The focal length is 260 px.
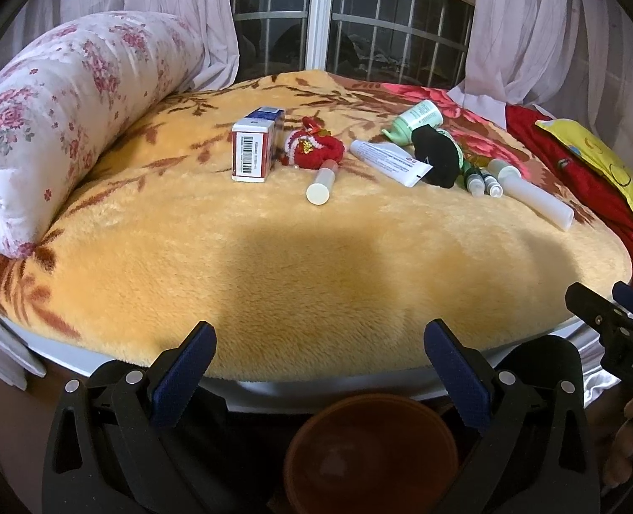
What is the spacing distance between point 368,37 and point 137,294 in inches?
34.63

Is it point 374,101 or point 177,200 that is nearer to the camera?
point 177,200

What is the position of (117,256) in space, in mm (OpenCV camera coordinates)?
(-134, 0, 136)

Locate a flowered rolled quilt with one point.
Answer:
(64,107)

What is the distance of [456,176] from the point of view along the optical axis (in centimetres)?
25.7

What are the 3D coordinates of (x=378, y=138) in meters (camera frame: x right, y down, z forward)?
(0.092, -0.178, 0.350)

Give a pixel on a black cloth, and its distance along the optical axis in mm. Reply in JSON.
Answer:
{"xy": [439, 157], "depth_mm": 247}

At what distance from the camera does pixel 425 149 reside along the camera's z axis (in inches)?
10.02

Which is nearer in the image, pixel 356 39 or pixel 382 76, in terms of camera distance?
pixel 356 39

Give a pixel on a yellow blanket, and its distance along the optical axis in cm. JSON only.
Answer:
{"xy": [278, 266], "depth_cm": 15.3}

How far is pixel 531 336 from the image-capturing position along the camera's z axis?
155 millimetres

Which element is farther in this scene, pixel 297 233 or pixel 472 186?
pixel 472 186

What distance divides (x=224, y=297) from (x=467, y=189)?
0.890 ft

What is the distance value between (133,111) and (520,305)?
0.551m

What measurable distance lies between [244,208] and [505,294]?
0.202 metres

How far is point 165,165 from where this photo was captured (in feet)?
0.815

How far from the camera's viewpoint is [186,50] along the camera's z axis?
15.03 inches

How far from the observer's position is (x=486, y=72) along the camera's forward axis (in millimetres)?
448

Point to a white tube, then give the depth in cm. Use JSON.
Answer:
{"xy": [391, 161], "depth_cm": 26.3}

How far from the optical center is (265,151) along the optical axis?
20.0cm

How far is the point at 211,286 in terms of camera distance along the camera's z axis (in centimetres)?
14.0

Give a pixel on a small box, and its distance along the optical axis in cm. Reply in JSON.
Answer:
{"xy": [255, 148], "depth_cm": 19.7}

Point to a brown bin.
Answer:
(372,454)
